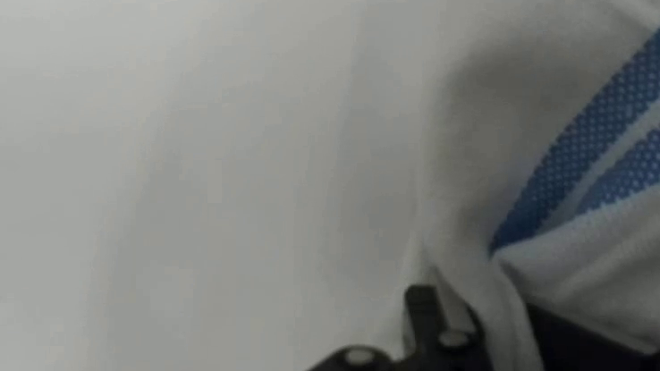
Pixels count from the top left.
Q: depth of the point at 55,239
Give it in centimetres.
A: Somewhere near 23.7 cm.
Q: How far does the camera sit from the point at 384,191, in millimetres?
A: Maybe 185 mm.
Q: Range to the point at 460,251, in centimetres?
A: The camera is 15.0 cm from the point at 460,251.
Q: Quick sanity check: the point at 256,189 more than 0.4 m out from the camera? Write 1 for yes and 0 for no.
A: 0
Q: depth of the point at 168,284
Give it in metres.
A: It's 0.217 m away.
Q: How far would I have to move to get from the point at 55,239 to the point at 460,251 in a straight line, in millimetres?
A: I get 155 mm.
